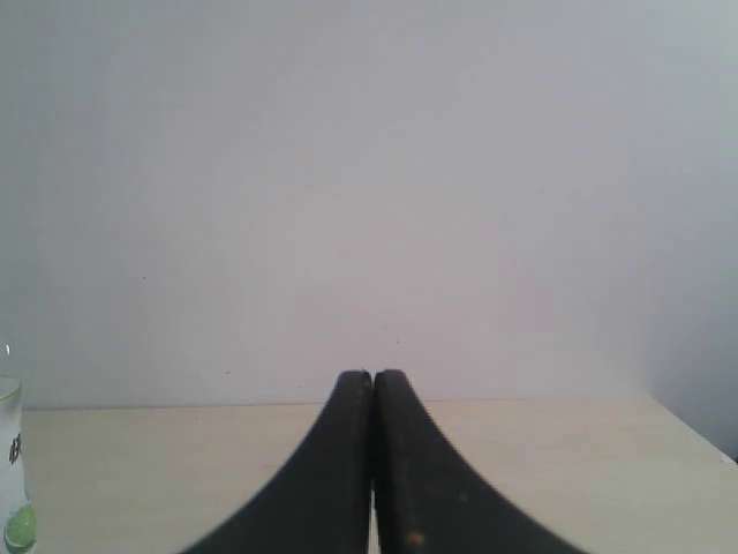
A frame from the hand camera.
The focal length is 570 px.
the spot at pixel (36, 92) camera distance: 601 mm.
the spot at pixel (634, 240) vs the spot at pixel (140, 462) nearer: The spot at pixel (140, 462).
measured distance the spot at pixel (373, 238) to the spot at pixel (578, 90): 280 mm.
farther from lens, the spot at pixel (578, 90) or the spot at pixel (408, 473): The spot at pixel (578, 90).
depth reading for the spot at pixel (625, 122): 644 mm.
camera depth of the spot at pixel (373, 238): 664 mm.
